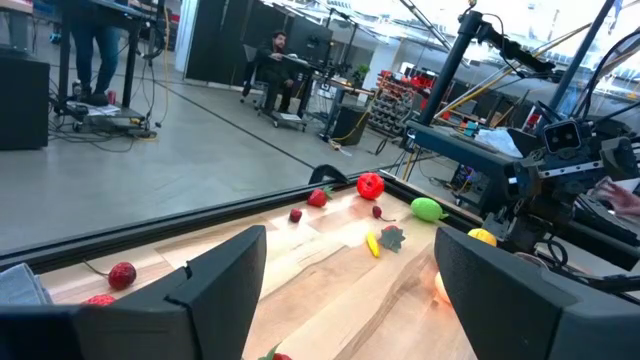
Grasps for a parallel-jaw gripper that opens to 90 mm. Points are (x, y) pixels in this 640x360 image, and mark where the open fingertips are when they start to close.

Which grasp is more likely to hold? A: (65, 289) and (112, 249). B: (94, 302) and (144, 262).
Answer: B

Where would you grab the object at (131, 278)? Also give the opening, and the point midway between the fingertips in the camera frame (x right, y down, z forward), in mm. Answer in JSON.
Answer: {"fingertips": [[102, 301], [138, 263]], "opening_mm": 57, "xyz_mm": [-197, 96, 315]}

